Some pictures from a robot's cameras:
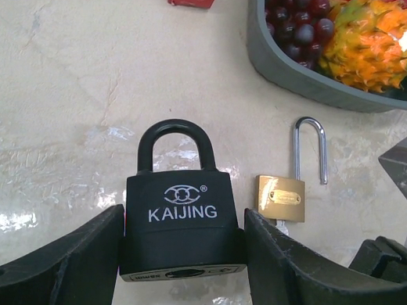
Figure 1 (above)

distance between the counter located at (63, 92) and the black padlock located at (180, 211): 21.3 centimetres
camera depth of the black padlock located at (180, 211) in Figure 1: 13.5 centimetres
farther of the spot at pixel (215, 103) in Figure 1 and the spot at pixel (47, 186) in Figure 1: The spot at pixel (215, 103) in Figure 1
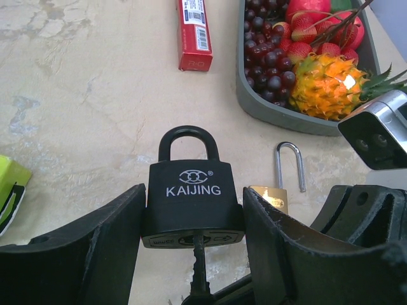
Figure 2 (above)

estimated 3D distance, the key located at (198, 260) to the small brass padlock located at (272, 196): 23.3 centimetres
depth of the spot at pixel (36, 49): 35.9 centimetres
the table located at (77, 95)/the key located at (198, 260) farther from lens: The table
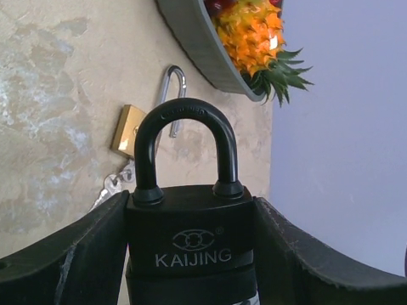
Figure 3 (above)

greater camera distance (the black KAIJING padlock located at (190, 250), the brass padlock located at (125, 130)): The brass padlock
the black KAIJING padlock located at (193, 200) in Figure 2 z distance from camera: 13.7 centimetres
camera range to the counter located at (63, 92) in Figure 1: 28.9 centimetres
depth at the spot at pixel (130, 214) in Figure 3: 13.3 centimetres
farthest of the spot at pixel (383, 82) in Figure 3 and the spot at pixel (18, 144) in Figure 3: The spot at pixel (383, 82) in Figure 3
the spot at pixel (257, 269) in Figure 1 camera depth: 11.7 centimetres
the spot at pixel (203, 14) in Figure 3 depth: 31.6 centimetres
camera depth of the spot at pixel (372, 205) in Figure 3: 69.0 centimetres
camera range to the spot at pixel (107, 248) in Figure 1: 11.8 centimetres
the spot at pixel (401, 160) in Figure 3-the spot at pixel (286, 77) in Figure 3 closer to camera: The spot at pixel (286, 77) in Figure 3
